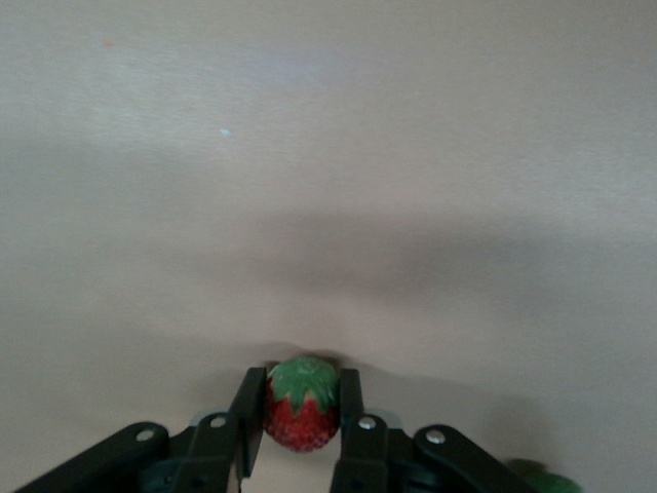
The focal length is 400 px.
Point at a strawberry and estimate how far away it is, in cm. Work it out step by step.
Pixel: (302, 416)
Endpoints: (301, 357), (301, 451)
Size in the image = 451 - 357 = 94 px
Physical size ≈ 3.2 cm
Distance = focal length * physical size / size in the image = 400 * 3.2 / 94 = 13.6 cm
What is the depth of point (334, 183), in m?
0.150
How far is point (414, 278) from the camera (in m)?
0.156
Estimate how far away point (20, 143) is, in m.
0.151
